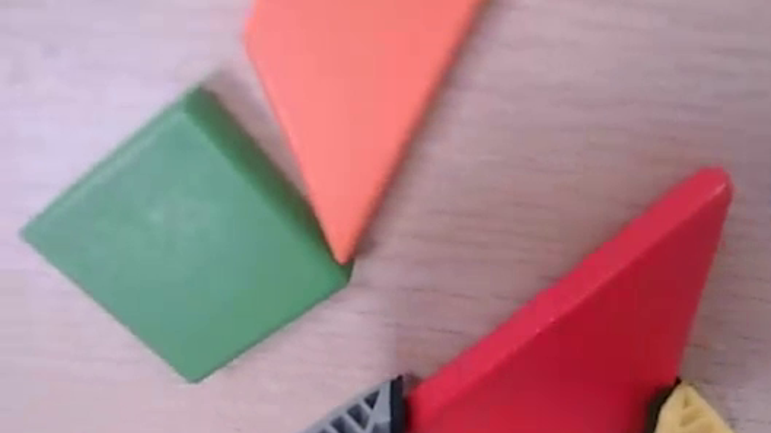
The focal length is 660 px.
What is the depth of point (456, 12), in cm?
8.6
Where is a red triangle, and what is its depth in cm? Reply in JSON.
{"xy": [569, 398], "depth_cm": 11.8}
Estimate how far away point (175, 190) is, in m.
0.093
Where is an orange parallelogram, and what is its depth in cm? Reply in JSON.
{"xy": [366, 63], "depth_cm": 8.9}
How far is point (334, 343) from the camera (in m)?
0.114
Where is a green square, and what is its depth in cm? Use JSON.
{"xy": [184, 239], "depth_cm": 9.7}
